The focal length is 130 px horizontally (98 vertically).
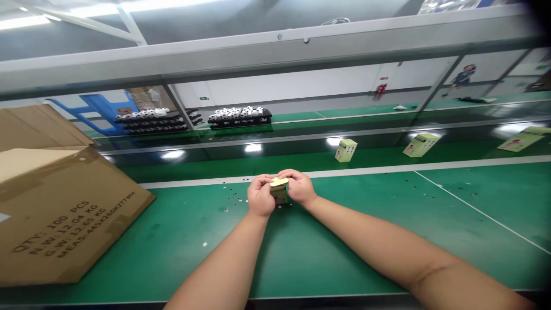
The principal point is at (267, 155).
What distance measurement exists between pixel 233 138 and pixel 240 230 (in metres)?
1.135

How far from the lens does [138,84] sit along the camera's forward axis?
0.819 m

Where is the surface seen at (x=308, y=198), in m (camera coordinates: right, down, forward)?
(0.097, 0.137, 0.320)

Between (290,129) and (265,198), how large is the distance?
1064 millimetres

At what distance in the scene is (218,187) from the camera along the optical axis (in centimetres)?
51.8

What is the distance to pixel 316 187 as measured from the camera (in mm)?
483

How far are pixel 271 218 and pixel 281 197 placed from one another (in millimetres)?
83

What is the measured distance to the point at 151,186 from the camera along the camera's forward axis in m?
0.560

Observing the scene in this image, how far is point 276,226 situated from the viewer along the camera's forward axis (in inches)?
13.98

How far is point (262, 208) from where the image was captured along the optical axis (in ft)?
0.994

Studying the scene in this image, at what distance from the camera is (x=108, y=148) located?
4.223 ft

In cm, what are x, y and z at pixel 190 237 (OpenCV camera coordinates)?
(-20.8, 29.4, 36.0)

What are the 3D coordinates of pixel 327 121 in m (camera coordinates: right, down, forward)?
(0.547, -0.407, 1.232)

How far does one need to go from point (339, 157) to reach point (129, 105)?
1.842 m

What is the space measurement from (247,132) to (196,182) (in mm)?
833

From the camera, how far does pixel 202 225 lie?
1.270 feet

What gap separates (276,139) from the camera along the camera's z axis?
1.011 metres

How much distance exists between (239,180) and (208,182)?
4.97 inches
